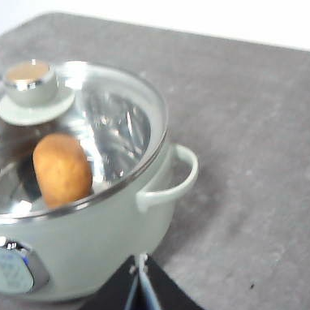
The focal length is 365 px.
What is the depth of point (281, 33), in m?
0.70
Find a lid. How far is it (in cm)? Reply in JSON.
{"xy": [48, 138], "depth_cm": 38.1}
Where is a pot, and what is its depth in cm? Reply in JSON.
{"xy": [77, 235], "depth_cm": 29.3}
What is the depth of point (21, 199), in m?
0.42
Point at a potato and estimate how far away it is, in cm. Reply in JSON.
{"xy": [62, 170], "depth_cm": 35.7}
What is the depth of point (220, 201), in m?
0.45
